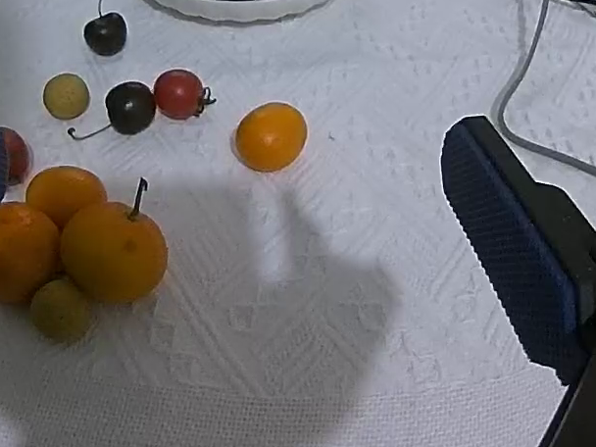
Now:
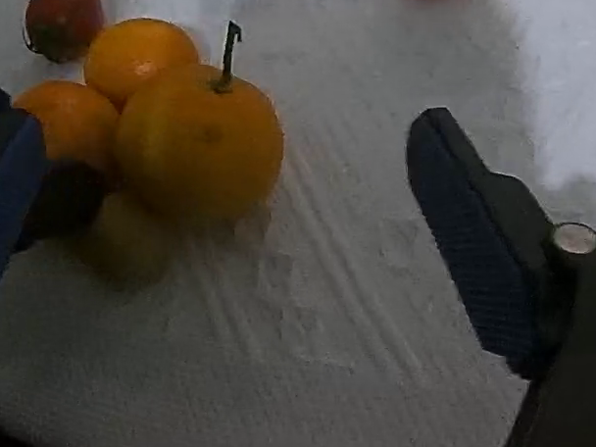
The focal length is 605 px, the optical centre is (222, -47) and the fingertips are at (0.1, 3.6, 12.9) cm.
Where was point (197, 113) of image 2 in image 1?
[120, 232]
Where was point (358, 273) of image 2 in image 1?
[217, 335]
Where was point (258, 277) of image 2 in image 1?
[151, 337]
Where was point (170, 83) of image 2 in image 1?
[97, 212]
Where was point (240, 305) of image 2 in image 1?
[140, 353]
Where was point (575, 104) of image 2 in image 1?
[355, 244]
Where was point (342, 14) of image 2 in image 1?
[202, 179]
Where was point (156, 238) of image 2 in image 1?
[83, 310]
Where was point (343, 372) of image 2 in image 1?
[212, 391]
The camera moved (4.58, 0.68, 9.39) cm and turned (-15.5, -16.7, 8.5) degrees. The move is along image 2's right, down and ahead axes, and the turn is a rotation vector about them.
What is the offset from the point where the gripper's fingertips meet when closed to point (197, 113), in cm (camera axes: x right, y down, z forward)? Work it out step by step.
Same point in image 1: (120, 232)
Lens distortion: noticeable, but triangulation still works here
Without the rotation = (120, 232) rotated by (15.5, 16.7, -8.5) degrees = (327, 50)
Shift in x = 327 - 197 = 130 px
Pixels from centre = 327 - 222 = 105 px
Depth = (focal length * move right - pixels from centre * move ahead) / shift = (605 * 4.58 - 105 * 9.39) / 130 = (2770.9 - 985.95) / 130 = 1784.95 / 130 = 13.7 cm
Right of the camera = (x - centre x) * depth / focal length = (197 - 222) * 13.7 / 605 = -0.6 cm
Down from the camera = (y - centre y) * depth / focal length = (113 - (-47)) * 13.7 / 605 = 3.6 cm
Offset = (right, down, depth) - fingertips = (-0.6, 3.6, 13.7) - (0.1, 3.6, 12.9) = (-0.7, 0.0, 0.8) cm
Between the fingers? maybe
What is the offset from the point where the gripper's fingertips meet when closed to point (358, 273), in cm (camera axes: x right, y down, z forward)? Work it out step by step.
Same point in image 1: (217, 335)
Lens distortion: too large to triangulate
Depth ≈ 13.2 cm
Right of the camera ≈ 3.4 cm
Down from the camera ≈ 7.9 cm
Offset = (right, down, depth) - fingertips = (3.4, 7.9, 13.2) - (0.1, 3.6, 12.9) = (3.3, 4.3, 0.3) cm
Between the fingers? no
